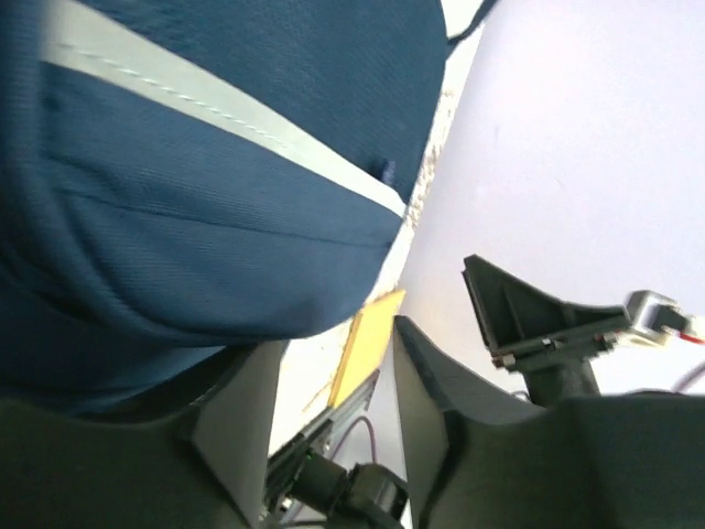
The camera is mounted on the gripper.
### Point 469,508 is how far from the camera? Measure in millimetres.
61 millimetres

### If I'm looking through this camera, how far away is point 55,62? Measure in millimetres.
67 millimetres

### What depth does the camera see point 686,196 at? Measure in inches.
25.5 inches

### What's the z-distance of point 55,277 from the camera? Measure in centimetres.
7.8 centimetres

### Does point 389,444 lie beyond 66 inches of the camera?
no

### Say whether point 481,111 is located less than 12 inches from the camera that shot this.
no

